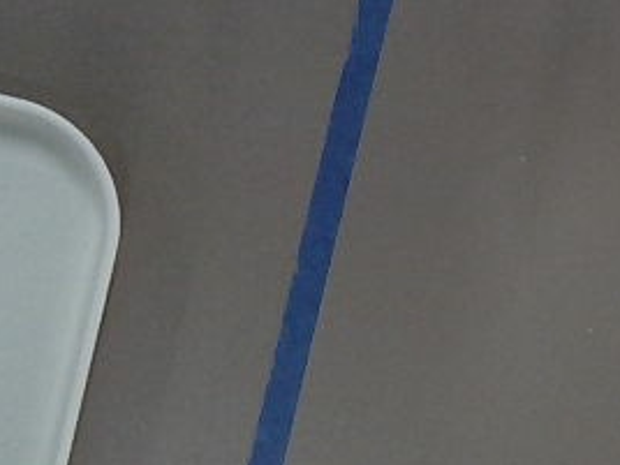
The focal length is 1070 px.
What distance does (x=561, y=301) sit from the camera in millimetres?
322

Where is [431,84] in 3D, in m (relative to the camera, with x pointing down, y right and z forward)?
(-0.044, 0.036, 0.313)

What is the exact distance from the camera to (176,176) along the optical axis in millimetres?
308

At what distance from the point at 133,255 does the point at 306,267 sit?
50 mm

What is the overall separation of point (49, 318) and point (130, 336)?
0.077ft

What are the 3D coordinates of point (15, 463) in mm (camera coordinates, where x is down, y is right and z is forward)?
(66, -84, 308)

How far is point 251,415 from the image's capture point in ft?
1.037

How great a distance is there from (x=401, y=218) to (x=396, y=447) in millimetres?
68

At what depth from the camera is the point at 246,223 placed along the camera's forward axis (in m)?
0.311

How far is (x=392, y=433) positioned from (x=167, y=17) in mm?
139

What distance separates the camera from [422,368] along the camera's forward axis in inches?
12.59

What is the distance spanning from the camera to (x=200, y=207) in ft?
1.015

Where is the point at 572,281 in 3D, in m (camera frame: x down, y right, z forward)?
(0.015, 0.079, 0.322)

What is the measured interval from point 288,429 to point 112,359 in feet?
0.181

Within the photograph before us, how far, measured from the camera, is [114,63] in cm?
30.4

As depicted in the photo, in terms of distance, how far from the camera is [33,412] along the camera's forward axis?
1.008 ft

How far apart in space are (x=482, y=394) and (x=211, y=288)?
0.087 metres

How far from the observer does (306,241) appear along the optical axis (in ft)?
1.028
